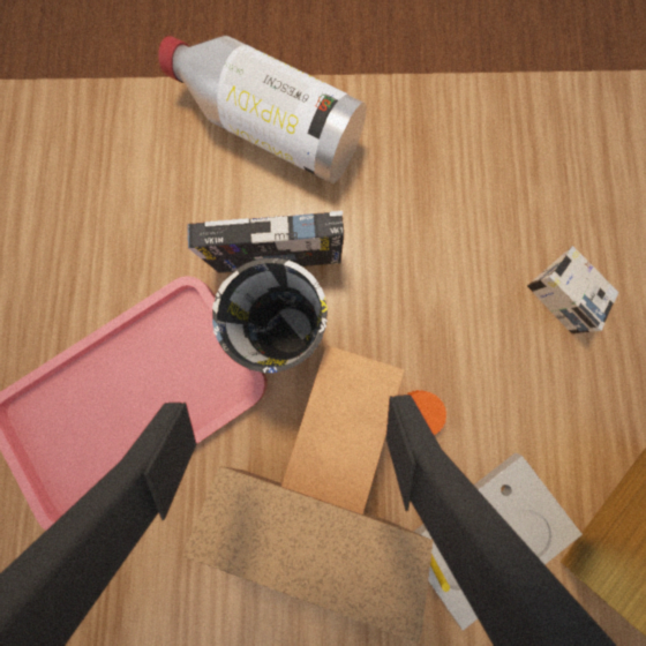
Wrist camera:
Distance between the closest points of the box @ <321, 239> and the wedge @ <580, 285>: 17.0 centimeters
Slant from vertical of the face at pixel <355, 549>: 70°
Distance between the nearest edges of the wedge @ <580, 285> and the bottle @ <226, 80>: 19.9 centimeters
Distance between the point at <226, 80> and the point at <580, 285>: 33.5 centimeters
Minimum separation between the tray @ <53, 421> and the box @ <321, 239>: 1.5 centimeters
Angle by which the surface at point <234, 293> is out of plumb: 4°
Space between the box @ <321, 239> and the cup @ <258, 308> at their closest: 2.6 centimeters
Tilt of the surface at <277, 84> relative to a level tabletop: 5°
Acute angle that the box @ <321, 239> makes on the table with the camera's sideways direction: 4°
